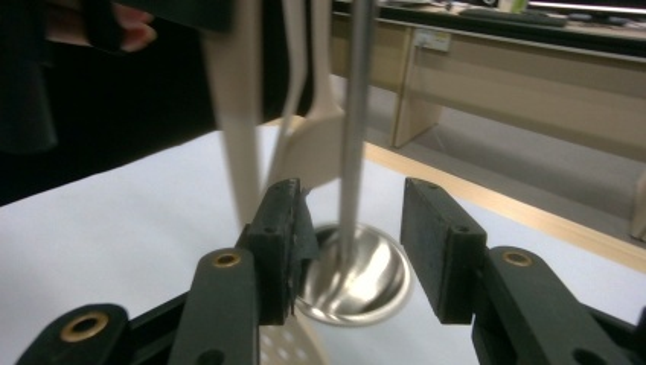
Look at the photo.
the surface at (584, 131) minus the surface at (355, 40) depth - 119.3 cm
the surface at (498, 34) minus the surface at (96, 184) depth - 56.3 cm
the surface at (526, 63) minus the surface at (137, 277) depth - 111.1 cm
